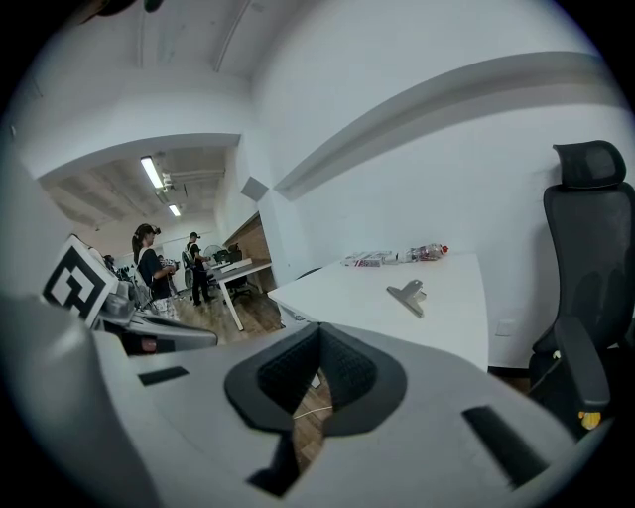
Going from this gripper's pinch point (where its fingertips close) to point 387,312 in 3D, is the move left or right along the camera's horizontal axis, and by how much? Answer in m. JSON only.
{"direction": "right", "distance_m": 0.191}

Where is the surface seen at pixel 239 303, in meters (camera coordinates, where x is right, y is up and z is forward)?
(-1.627, -1.081, 2.813)

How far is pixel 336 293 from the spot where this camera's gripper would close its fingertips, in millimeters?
475

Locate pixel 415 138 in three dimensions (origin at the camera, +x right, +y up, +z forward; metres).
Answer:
(0.465, 0.540, 0.539)

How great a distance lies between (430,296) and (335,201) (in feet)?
2.771

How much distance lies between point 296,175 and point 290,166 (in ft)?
0.386

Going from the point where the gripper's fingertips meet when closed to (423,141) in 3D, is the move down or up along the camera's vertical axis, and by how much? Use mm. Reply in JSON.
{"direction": "up", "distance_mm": 568}

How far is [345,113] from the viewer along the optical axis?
0.603m

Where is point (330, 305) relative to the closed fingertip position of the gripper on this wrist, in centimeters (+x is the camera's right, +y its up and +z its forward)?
(5.0, -12.7, 37.5)

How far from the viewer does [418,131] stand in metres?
0.515

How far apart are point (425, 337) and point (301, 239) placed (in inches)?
52.10

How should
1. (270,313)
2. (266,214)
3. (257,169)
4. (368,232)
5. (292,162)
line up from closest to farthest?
1. (368,232)
2. (292,162)
3. (257,169)
4. (266,214)
5. (270,313)

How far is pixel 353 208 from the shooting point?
0.933m

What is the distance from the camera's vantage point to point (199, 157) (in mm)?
2484

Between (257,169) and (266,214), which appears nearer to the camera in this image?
(257,169)

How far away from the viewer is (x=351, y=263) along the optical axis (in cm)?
85.1

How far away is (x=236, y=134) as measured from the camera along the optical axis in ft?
3.888

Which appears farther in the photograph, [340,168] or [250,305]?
[250,305]

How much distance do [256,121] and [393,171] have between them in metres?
1.524

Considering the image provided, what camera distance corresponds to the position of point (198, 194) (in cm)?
400.9

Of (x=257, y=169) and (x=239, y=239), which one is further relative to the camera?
(x=239, y=239)

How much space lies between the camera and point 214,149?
2.513 m

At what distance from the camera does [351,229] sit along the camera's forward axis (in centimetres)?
99.2

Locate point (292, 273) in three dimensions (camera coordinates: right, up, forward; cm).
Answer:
(-24.9, -21.4, 142.4)

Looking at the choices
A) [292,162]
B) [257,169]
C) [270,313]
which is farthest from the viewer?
[270,313]

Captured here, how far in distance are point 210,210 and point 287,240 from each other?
18.528 feet

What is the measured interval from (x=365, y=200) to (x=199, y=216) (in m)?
6.414
